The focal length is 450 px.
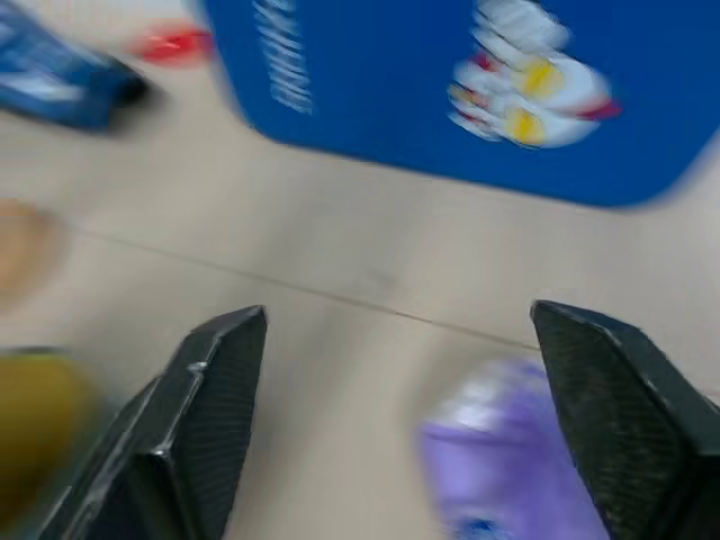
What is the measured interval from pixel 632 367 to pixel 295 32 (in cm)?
26.7

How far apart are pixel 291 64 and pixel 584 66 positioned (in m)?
0.173

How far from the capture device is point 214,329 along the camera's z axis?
78 millimetres

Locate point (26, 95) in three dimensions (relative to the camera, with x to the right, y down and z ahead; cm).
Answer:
(-27.6, -14.7, 36.8)

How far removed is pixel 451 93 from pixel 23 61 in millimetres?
364

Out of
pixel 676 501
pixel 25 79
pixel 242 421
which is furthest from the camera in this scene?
pixel 25 79

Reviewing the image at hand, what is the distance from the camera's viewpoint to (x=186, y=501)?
6.1 cm

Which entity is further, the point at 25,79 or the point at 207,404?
the point at 25,79

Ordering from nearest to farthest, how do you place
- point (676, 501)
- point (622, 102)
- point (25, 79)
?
point (676, 501) < point (622, 102) < point (25, 79)

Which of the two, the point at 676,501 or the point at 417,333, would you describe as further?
the point at 417,333

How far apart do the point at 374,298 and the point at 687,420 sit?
0.685 ft

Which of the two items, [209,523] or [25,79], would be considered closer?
[209,523]

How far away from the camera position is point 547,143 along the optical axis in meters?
0.274

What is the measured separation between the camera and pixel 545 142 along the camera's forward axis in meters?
0.274

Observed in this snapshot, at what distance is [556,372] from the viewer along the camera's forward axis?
0.090m

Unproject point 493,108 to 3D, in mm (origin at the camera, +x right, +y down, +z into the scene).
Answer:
(84, -98, 268)

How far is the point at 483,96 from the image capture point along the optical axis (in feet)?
0.863

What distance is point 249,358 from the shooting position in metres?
0.087

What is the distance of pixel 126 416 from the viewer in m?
0.061

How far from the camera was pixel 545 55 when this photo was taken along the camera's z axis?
23.3 cm

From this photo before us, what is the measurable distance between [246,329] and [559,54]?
22.9 centimetres

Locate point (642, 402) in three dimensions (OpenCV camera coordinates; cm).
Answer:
(4.2, 1.9, 6.4)
